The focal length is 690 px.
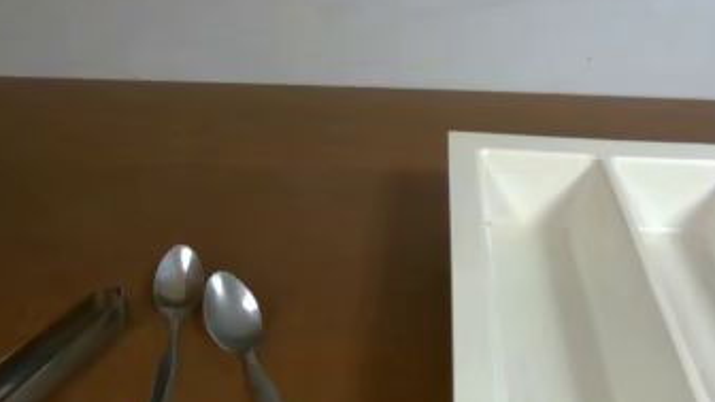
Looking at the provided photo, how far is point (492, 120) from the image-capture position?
57.0 cm

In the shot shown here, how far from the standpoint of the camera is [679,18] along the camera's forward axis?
0.580 meters

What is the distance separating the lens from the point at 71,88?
2.070 feet

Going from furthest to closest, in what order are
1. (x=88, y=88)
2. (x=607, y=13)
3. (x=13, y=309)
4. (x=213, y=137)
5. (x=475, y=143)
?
(x=88, y=88)
(x=607, y=13)
(x=213, y=137)
(x=475, y=143)
(x=13, y=309)

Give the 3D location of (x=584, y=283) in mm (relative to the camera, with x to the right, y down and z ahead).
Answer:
(129, 48, 392)

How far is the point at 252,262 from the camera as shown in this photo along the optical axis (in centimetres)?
40.8

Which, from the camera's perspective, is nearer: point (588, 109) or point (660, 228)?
point (660, 228)

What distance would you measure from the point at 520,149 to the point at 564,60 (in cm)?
21.3

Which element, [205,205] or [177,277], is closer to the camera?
[177,277]

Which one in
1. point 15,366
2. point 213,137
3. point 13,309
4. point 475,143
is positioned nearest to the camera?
point 15,366

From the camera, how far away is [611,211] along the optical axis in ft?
1.290

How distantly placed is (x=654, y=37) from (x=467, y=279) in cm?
38.0

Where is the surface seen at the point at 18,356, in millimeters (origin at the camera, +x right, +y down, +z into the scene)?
(-168, 77, 337)

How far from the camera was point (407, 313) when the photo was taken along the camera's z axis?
1.213 ft

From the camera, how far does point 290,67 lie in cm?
63.0

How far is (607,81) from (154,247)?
0.414 meters

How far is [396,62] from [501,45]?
3.59 inches

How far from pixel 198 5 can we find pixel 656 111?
15.83 inches

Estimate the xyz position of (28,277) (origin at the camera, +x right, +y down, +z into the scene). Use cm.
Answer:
(-19.1, 4.5, 39.8)

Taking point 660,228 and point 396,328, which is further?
point 660,228

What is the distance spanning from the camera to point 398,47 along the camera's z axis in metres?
0.612

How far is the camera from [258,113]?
585 millimetres

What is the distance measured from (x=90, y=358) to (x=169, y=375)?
4.4 cm
